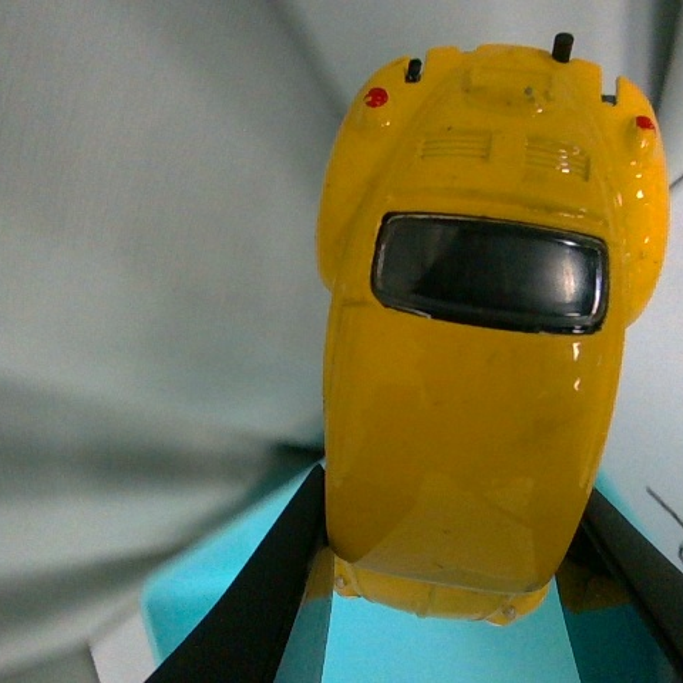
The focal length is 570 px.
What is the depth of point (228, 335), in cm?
20.6
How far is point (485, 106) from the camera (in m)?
0.069
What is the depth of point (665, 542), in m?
0.304
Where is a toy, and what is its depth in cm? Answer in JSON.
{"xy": [491, 228], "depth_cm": 6.5}
